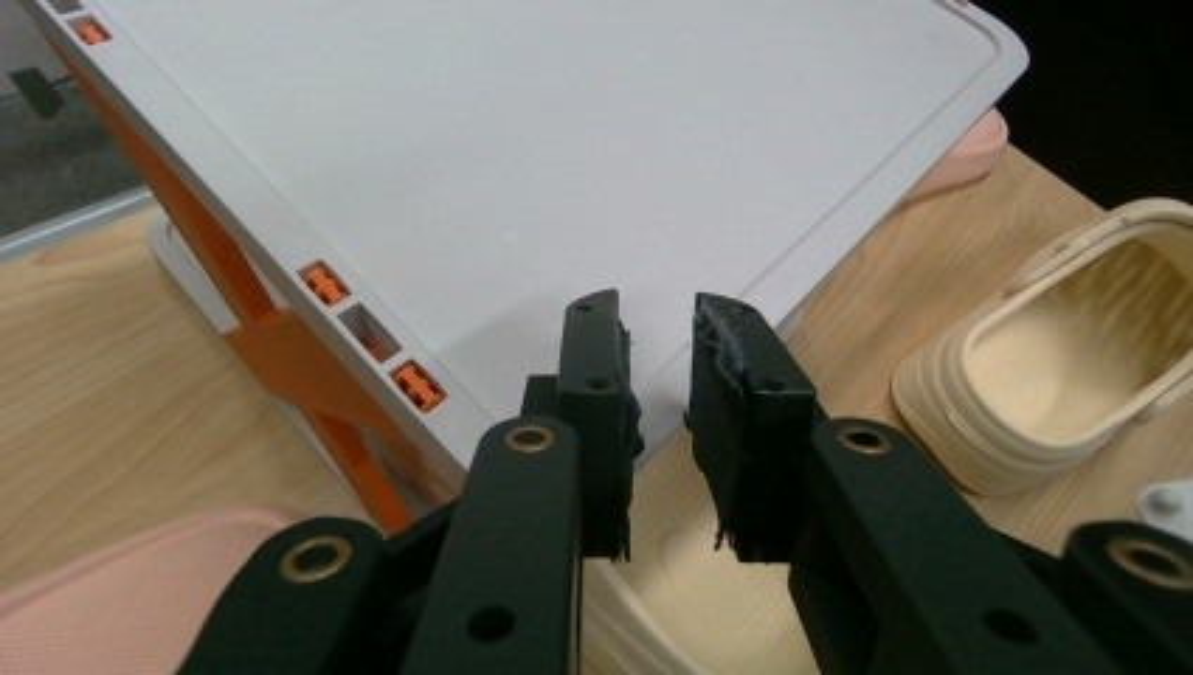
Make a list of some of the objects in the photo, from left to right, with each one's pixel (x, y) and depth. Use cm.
white plastic object: [474, 170]; 15.3 cm
white plastic object: [1093, 336]; 37.6 cm

